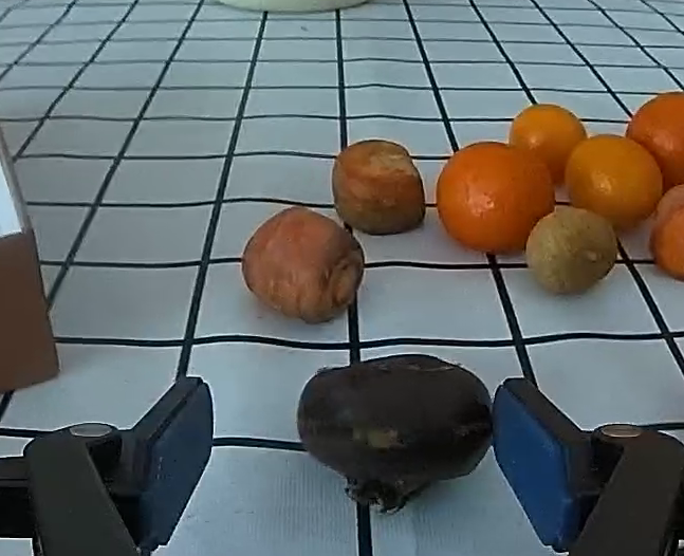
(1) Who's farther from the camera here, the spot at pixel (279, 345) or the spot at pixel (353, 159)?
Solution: Given the spot at pixel (279, 345) and the spot at pixel (353, 159), the farther one from the lens is the spot at pixel (353, 159).
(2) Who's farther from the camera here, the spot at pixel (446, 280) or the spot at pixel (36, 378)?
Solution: Given the spot at pixel (446, 280) and the spot at pixel (36, 378), the farther one from the lens is the spot at pixel (446, 280).
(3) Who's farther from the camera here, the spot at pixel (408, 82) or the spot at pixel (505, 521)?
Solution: Given the spot at pixel (408, 82) and the spot at pixel (505, 521), the farther one from the lens is the spot at pixel (408, 82).
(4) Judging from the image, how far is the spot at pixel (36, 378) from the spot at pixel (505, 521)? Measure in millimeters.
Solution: The spot at pixel (505, 521) lies at a distance from the spot at pixel (36, 378) of about 127 millimetres.
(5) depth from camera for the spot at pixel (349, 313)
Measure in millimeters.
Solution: Relative to the camera, the spot at pixel (349, 313) sits at a depth of 236 millimetres.
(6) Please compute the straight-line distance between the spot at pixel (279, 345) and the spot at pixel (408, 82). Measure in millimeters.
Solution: The actual distance between the spot at pixel (279, 345) and the spot at pixel (408, 82) is close to 215 millimetres.
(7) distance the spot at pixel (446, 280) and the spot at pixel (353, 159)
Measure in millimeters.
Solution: The spot at pixel (446, 280) and the spot at pixel (353, 159) are 55 millimetres apart.
